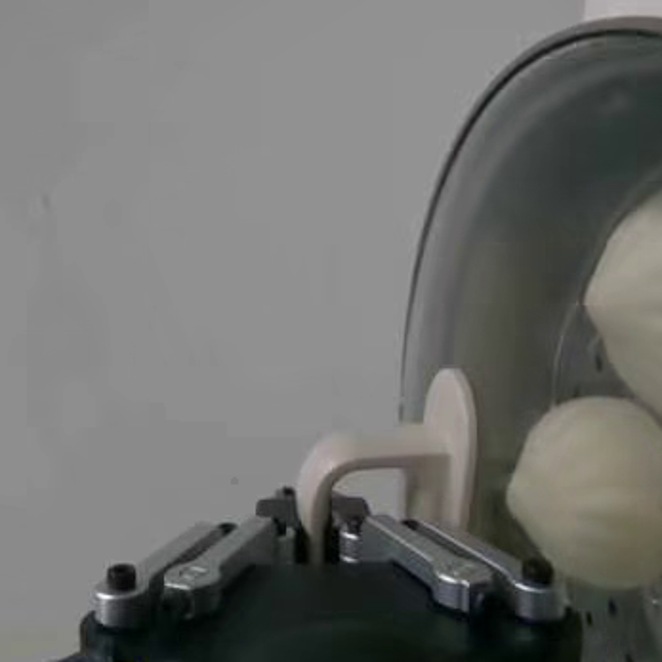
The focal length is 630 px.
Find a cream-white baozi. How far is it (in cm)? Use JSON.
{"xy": [596, 493], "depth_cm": 22.9}
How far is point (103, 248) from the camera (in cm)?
48.8
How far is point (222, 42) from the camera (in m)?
0.46
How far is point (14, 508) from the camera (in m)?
0.52
